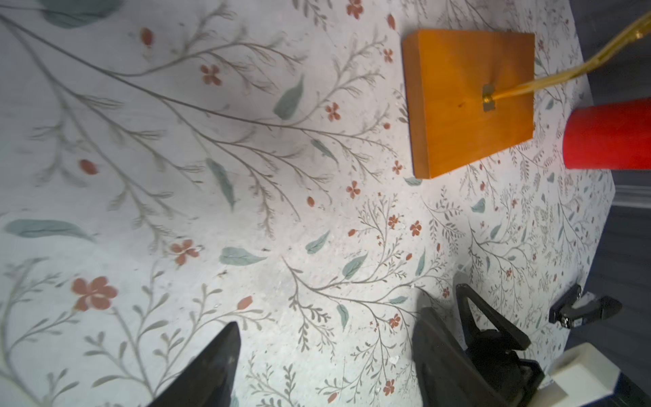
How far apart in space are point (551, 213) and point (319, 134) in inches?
19.40

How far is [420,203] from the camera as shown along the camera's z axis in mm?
245

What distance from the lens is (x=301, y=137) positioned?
172 mm

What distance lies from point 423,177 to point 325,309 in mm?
149

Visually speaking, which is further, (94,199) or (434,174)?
(434,174)

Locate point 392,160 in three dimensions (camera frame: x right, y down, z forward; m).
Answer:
(0.064, -0.039, 0.219)

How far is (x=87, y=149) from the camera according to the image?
11.7 cm

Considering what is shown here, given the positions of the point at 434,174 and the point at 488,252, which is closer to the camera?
the point at 434,174

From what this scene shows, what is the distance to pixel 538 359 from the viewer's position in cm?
47.7

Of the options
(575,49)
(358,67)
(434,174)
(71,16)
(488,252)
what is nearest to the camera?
(71,16)

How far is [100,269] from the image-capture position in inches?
4.92

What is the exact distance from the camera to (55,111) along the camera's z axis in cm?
11.0

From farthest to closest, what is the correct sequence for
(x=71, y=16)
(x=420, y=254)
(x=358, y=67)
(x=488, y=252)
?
(x=488, y=252)
(x=420, y=254)
(x=358, y=67)
(x=71, y=16)

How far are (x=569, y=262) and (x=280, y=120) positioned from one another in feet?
2.25

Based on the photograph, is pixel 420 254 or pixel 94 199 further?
pixel 420 254

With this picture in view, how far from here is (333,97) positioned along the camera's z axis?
0.18 m

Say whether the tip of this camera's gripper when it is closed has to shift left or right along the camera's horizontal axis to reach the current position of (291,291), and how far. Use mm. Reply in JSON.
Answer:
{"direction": "left", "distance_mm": 27}

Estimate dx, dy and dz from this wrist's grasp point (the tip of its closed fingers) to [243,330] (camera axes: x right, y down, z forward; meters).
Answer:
(-0.059, 0.036, 0.074)

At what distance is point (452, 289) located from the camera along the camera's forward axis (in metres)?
0.29

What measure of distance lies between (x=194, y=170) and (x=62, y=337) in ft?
0.35

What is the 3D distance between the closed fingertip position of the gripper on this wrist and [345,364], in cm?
15.8

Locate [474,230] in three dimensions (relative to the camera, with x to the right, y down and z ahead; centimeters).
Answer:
(19.8, 3.3, 30.3)

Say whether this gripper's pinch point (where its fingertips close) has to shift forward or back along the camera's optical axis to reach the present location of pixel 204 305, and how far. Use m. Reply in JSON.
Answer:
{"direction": "forward", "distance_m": 0.059}

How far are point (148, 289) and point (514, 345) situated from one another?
0.34 m

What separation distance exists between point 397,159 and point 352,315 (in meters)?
0.15

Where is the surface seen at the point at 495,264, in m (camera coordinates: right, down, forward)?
(0.254, 0.084, 0.341)

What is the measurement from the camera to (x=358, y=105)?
0.633 feet
